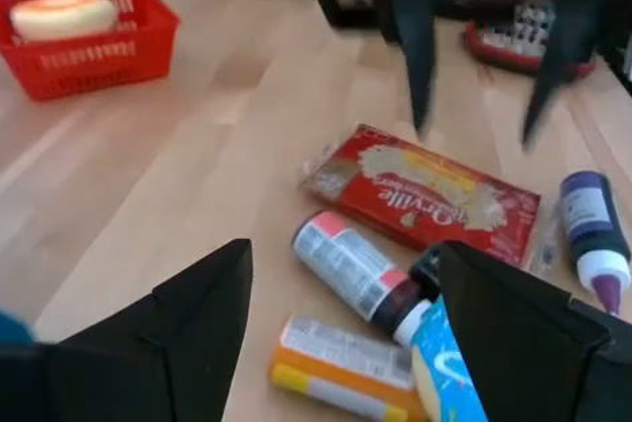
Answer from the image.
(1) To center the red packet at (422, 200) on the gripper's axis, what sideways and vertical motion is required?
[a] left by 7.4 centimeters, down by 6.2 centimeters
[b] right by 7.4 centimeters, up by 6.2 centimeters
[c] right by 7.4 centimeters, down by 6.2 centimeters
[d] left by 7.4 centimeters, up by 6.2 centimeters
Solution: c
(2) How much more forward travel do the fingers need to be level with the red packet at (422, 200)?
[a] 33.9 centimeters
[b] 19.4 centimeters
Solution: b
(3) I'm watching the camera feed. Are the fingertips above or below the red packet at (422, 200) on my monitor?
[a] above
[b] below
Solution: b
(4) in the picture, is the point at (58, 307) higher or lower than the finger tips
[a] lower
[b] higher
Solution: a
